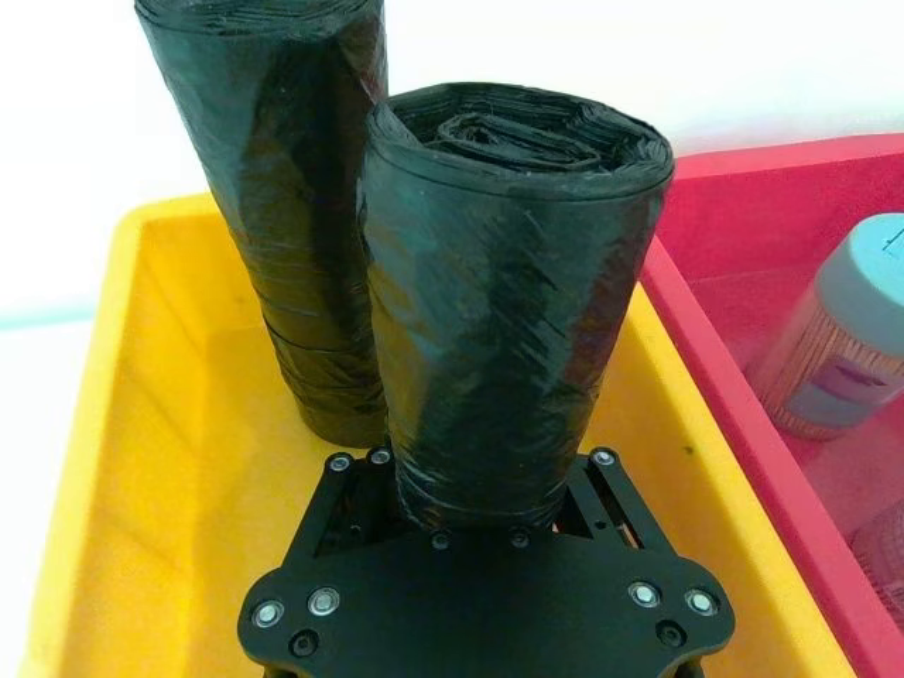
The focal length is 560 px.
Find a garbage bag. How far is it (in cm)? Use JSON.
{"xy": [513, 201], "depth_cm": 7.2}
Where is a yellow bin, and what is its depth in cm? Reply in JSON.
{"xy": [195, 462], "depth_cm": 21.9}
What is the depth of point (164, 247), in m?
0.214
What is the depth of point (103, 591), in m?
0.140
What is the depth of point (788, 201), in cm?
25.3
